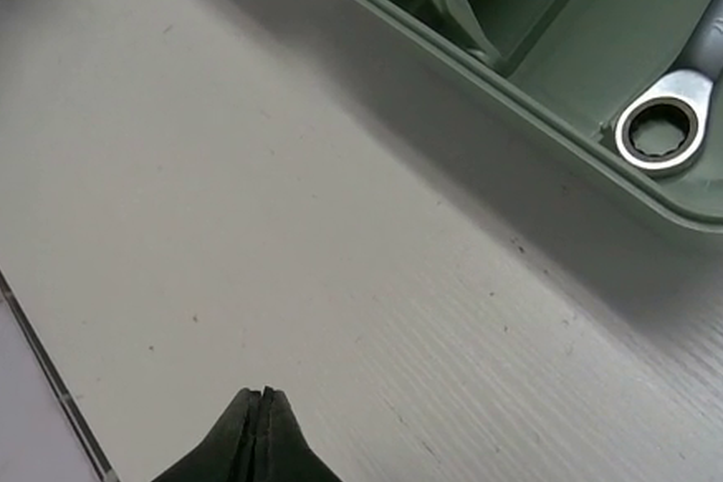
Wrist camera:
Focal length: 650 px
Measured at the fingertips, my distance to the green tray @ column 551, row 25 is 0.235 metres.
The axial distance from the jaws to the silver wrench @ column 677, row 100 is 0.145 metres.
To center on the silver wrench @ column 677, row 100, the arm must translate right.
